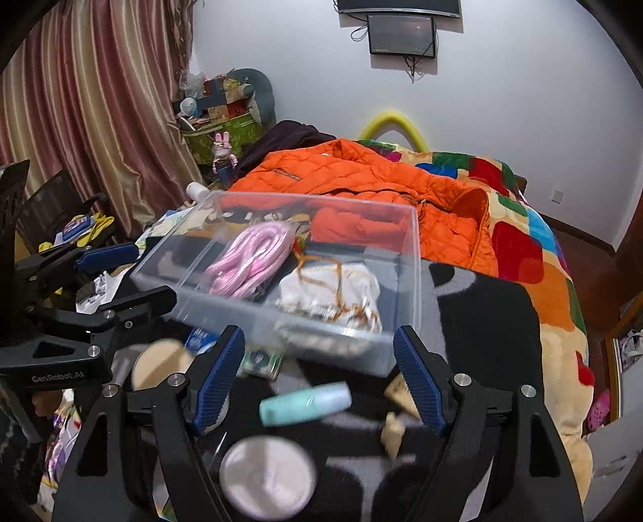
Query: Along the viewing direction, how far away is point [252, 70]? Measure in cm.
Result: Approx. 136.2 cm.
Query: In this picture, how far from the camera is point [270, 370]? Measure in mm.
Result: Approx. 194 mm.
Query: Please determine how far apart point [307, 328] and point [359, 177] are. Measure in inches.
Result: Approx. 19.0 in.
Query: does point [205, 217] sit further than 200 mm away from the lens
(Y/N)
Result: Y.
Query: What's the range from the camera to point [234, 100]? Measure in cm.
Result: Approx. 136.2 cm.
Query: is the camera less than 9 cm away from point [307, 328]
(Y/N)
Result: N.
